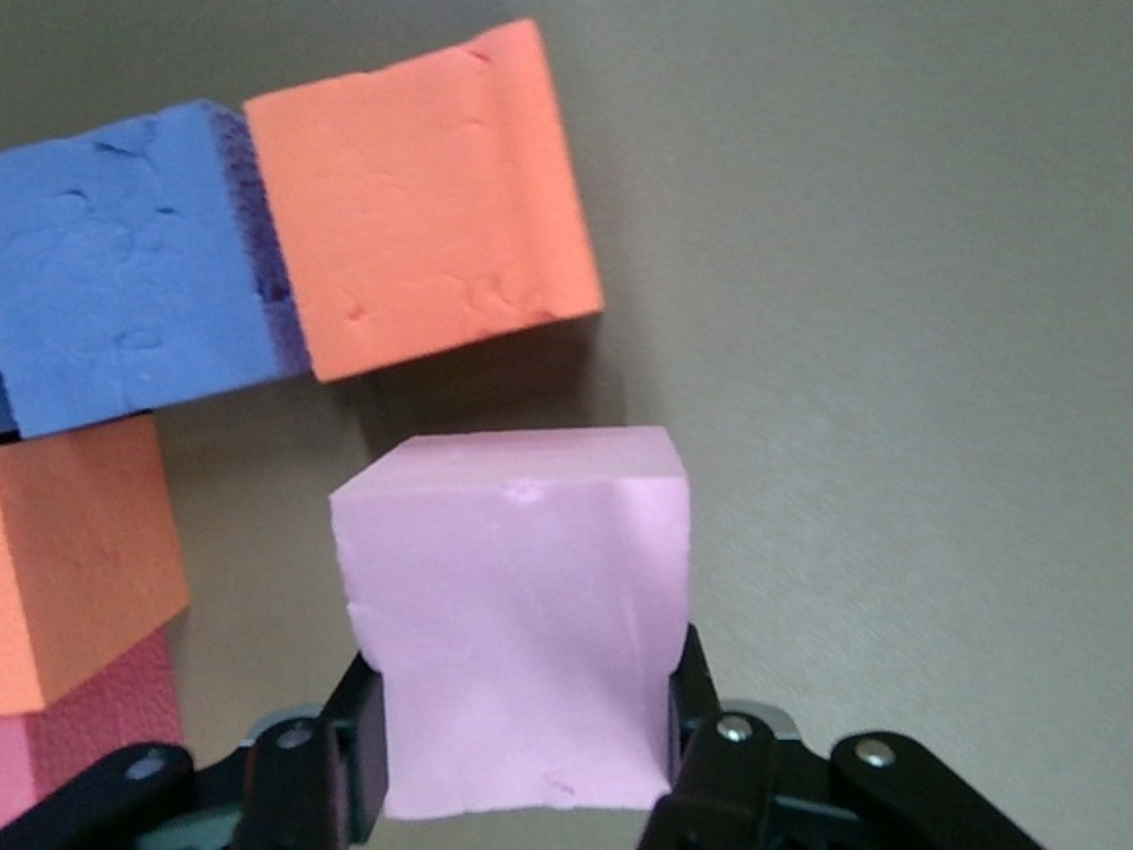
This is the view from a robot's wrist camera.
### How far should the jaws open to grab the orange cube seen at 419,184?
61 millimetres

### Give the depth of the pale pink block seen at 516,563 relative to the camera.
132 millimetres

